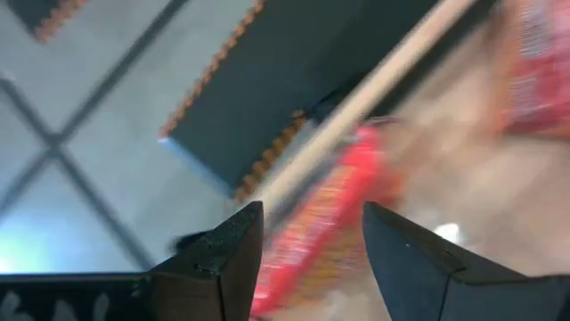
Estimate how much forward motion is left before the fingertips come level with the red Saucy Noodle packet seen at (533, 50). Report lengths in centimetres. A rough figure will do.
15 centimetres
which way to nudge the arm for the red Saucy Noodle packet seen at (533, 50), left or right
right
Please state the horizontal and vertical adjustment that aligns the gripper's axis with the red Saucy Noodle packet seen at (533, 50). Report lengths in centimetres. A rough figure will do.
right: 19 centimetres, then up: 6 centimetres
